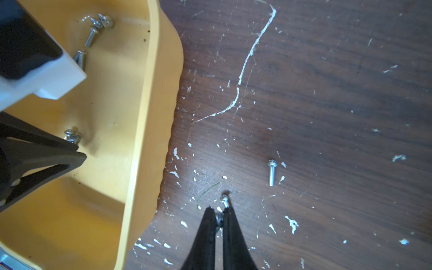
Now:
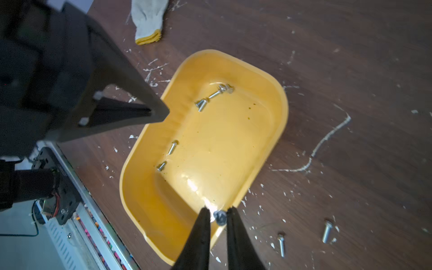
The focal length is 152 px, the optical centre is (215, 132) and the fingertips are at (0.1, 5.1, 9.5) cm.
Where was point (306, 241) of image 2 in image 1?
[253, 191]
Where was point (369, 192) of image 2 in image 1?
[311, 107]
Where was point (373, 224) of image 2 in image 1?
[321, 145]
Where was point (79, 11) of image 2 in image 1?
out of view
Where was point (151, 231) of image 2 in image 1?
[53, 260]
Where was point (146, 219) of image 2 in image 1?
[46, 247]
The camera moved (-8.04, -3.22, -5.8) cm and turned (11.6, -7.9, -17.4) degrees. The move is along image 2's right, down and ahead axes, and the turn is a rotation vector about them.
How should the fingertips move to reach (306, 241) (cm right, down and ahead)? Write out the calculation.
Match in image 1: (253, 191)
Lens distortion: small
Corrected for the turn = (253, 191) rotated by (-11.6, 7.9, 17.4) degrees = (254, 247)
Parallax in x = 254 - 306 = -52 px
Pixels from centre = 254 - 215 = 39 px
Depth = (focal length * move right - pixels from centre * move ahead) / parallax = (152 * (-8.04) - 39 * (-5.8)) / (-52) = (-1222.08 - (-226.2)) / (-52) = -995.88 / (-52) = 19.2 cm
Right of the camera: about 11.5 cm
Down from the camera: about 13.0 cm
From the fingertips = (right, down, depth) - fingertips = (11.5, 13.0, 19.2) - (0.1, 5.1, 9.5) = (11.4, 7.9, 9.7) cm
Is that point where the fingertips would close? no
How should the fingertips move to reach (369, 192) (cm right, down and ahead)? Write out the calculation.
Match in image 1: (311, 107)
Lens distortion: small
Corrected for the turn = (311, 107) rotated by (-11.6, 7.9, 17.4) degrees = (343, 173)
Parallax in x = 343 - 369 = -26 px
Pixels from centre = 343 - 215 = 128 px
Depth = (focal length * move right - pixels from centre * move ahead) / parallax = (152 * (-8.04) - 128 * (-5.8)) / (-26) = (-1222.08 - (-742.4)) / (-26) = -479.68 / (-26) = 18.4 cm
Right of the camera: about 18.6 cm
Down from the camera: about 6.9 cm
From the fingertips = (right, down, depth) - fingertips = (18.6, 6.9, 18.4) - (0.1, 5.1, 9.5) = (18.5, 1.8, 8.9) cm
Is that point where the fingertips would close? no
